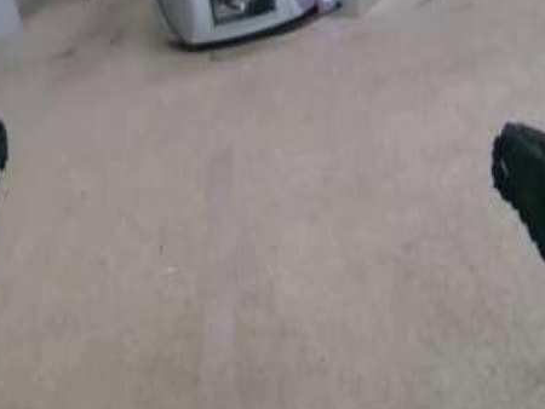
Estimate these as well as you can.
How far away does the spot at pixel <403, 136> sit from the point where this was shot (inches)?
44.6
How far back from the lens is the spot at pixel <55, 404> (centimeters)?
80.9
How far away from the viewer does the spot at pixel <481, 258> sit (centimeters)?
87.9
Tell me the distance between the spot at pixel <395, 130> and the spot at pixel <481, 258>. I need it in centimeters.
32.2
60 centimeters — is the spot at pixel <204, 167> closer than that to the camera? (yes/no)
no
